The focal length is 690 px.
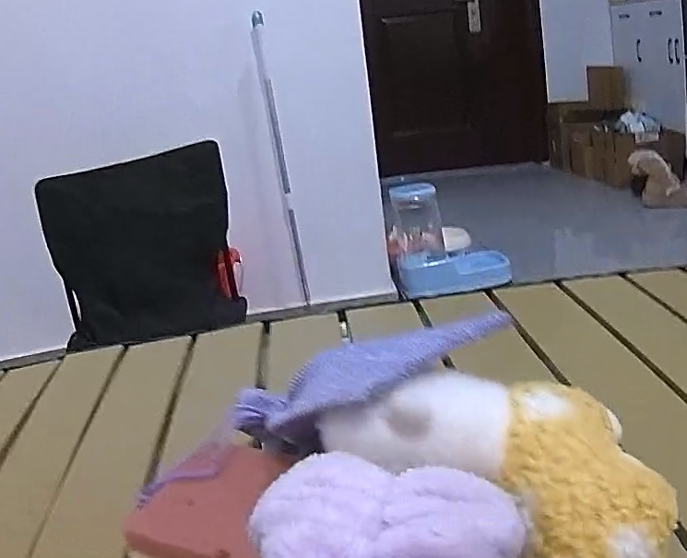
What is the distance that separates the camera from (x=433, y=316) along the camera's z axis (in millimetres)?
510

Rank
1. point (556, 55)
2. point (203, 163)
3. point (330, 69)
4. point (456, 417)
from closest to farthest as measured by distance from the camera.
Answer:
point (456, 417), point (203, 163), point (330, 69), point (556, 55)

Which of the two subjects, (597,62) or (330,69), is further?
(597,62)

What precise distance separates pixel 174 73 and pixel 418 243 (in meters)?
0.77

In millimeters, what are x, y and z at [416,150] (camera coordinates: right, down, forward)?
(407, -746, 3928)

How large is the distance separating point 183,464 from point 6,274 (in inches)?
65.06

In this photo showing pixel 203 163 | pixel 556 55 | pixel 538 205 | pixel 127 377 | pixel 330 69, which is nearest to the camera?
pixel 127 377

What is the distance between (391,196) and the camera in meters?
1.80

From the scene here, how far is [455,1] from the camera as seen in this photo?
3699mm

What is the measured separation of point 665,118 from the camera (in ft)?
10.78

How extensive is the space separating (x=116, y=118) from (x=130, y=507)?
146.6 centimetres

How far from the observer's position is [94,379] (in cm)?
49.5

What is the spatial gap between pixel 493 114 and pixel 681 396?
3.75 m

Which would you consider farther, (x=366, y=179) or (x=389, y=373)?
(x=366, y=179)

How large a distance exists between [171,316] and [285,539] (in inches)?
46.28

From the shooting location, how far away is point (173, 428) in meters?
0.40

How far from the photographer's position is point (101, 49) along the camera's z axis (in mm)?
1568

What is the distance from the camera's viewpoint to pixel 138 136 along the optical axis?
1.63 m

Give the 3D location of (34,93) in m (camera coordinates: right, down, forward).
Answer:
(-0.774, -0.493, 1.581)

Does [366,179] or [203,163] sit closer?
[203,163]

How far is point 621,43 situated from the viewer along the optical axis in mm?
3634

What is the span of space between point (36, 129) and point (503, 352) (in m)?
1.53

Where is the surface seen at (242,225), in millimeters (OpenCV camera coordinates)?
(-250, -137, 1712)
